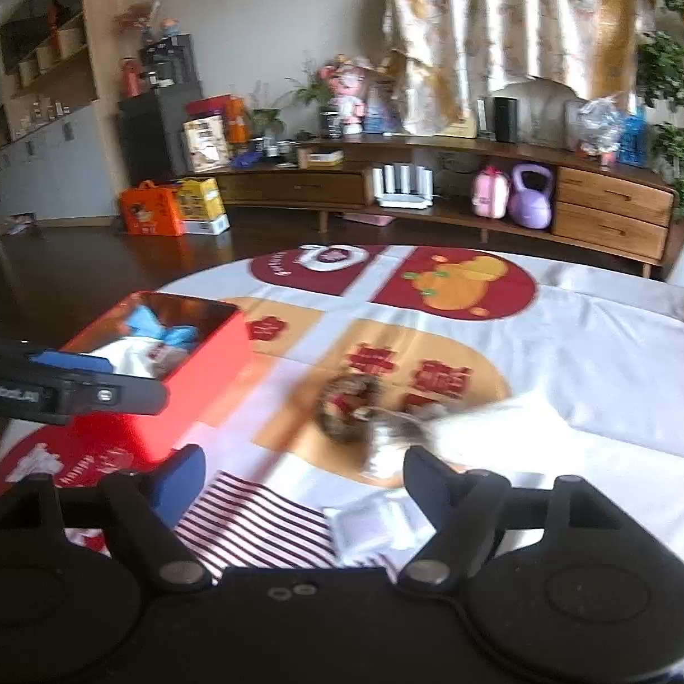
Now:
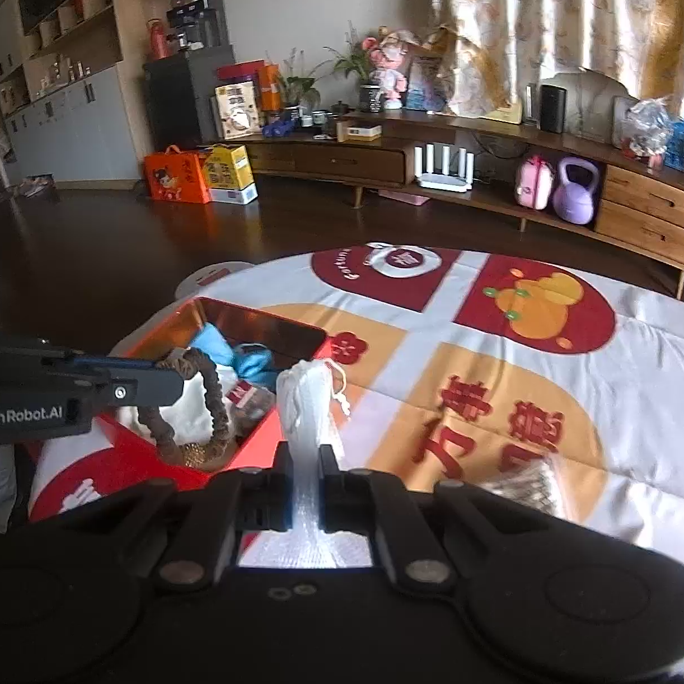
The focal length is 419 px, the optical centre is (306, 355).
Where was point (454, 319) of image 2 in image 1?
[371, 299]
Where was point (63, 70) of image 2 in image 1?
[43, 109]
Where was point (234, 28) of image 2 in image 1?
[202, 64]
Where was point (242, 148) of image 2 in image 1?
[211, 180]
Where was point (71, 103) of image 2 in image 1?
[50, 141]
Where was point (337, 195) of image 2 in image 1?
[304, 221]
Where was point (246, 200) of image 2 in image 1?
[218, 231]
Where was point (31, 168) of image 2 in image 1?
[14, 207]
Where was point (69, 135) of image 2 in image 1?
[50, 174]
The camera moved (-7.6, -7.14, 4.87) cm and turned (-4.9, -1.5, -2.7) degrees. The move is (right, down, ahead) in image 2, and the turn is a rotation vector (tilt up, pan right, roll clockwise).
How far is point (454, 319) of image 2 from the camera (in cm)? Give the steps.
In image 1: (371, 299)
Lens distortion: too large to triangulate
Depth ≈ 48.7 cm
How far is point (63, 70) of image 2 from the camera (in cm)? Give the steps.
In image 1: (43, 109)
Lens distortion: too large to triangulate
Depth ≈ 259.4 cm
